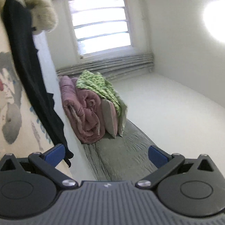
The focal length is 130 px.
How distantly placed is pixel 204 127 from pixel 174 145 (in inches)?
21.68

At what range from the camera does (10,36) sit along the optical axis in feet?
0.426

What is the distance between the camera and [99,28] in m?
2.337

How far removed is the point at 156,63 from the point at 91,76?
2339 mm

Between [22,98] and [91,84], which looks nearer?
[22,98]

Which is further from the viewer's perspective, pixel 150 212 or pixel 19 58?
pixel 19 58

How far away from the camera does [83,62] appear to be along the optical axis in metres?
2.272

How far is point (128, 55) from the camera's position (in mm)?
2635

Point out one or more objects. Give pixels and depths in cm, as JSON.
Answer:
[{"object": "black garment", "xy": [31, 69], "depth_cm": 20.3}]

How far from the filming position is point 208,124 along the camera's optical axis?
4.032 feet

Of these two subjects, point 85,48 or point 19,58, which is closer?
point 19,58

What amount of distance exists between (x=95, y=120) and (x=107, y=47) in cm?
207.9

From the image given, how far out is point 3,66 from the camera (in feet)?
0.359

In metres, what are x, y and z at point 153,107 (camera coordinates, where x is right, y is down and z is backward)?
(0.535, -0.063, -1.615)

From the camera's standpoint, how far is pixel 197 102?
5.537ft

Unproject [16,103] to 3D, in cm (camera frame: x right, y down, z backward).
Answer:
(-11.5, -1.1, -12.3)

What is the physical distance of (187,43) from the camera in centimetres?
185.4

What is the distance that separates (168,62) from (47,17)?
9.074 feet
